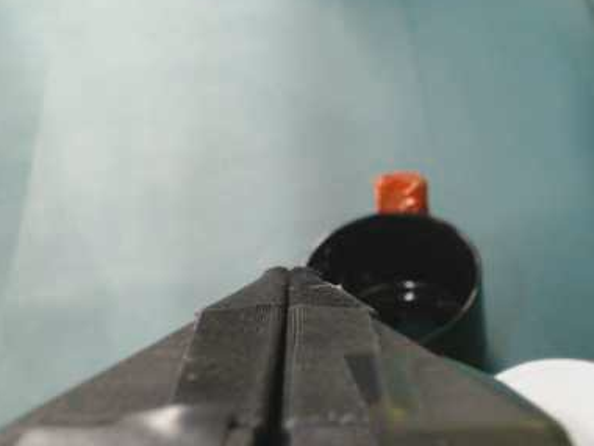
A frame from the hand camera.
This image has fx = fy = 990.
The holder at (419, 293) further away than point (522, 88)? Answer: Nope
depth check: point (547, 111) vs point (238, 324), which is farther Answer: Point (547, 111)
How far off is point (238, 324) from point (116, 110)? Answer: 525mm
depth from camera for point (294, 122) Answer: 562mm
